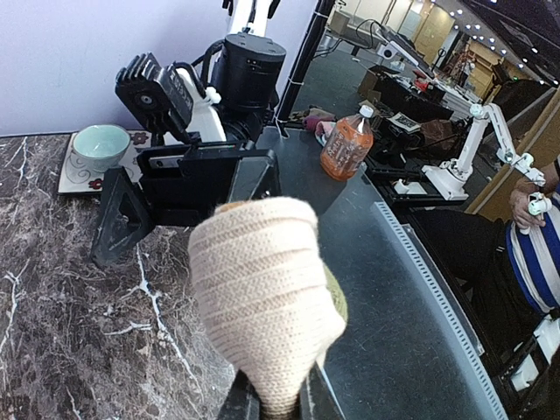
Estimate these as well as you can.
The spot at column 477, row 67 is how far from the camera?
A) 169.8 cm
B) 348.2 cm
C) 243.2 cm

B)

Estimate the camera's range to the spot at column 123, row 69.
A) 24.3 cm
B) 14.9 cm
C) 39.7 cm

B)

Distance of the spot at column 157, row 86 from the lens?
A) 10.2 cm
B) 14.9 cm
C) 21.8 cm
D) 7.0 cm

B)

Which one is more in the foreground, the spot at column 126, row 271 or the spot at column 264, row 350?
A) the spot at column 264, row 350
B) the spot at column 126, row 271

A)

